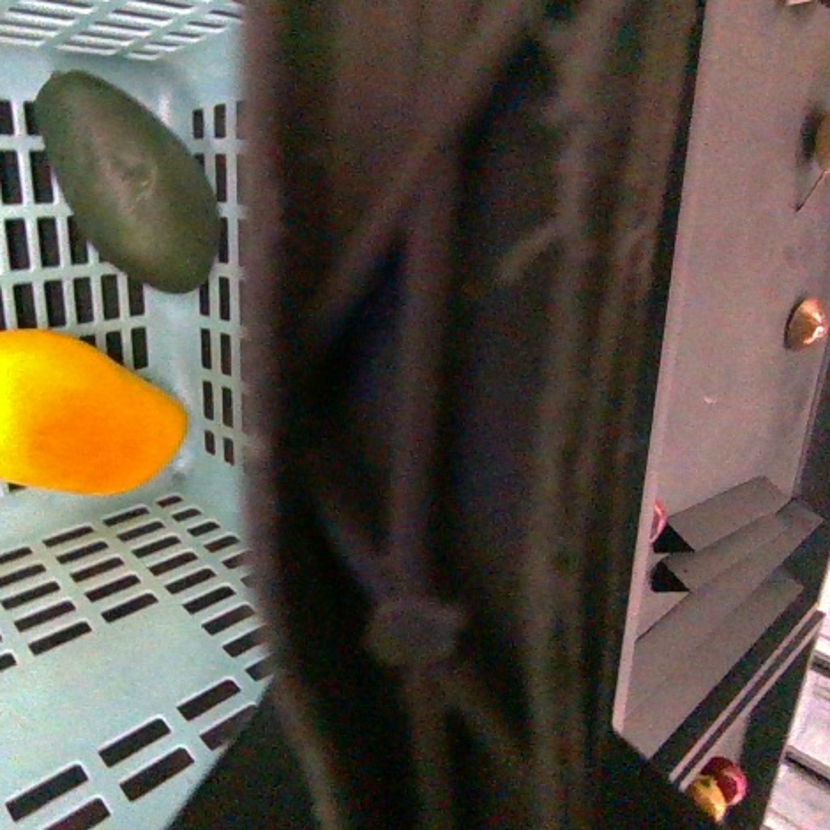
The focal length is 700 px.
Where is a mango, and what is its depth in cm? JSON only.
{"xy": [46, 412], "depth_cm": 26.5}
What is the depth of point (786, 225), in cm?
85.7
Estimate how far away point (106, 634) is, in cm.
27.0
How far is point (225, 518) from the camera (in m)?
0.346
